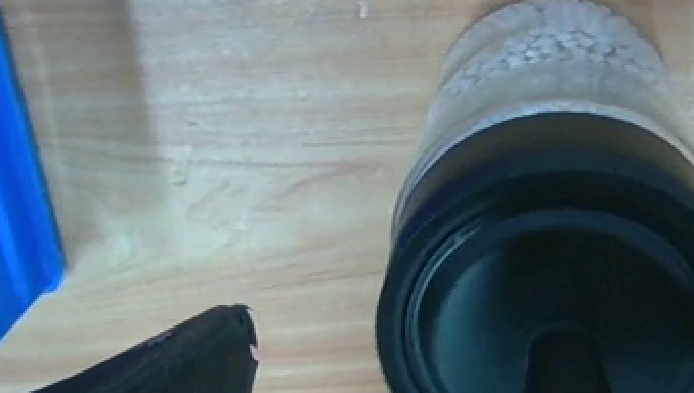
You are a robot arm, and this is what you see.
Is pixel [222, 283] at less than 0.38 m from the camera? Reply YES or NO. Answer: YES.
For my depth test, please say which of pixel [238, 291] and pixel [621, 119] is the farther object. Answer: Pixel [238, 291].
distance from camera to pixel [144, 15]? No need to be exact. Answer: Roughly 0.24 m.
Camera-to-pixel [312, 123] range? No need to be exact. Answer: Roughly 0.25 m.
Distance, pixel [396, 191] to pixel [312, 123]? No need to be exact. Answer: Roughly 0.03 m.
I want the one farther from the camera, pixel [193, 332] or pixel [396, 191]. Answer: Pixel [396, 191].
